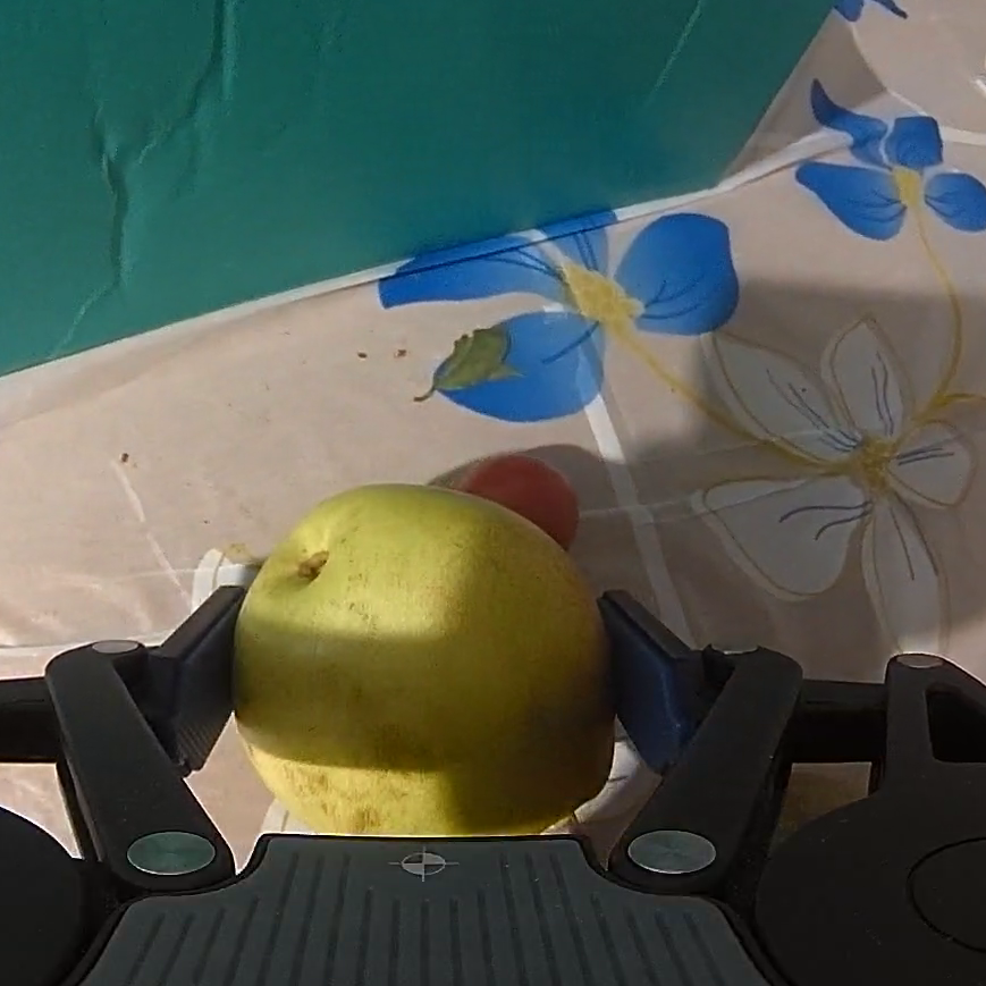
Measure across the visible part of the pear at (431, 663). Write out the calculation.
Real size: about 5.6 cm
Edge pixels: (234, 705), (604, 627)
Apparent size = sqrt((604 - 234)^2 + (705 - 627)^2) = 378 px
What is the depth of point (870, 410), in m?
0.220
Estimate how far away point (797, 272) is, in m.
0.237
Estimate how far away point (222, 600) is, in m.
0.131
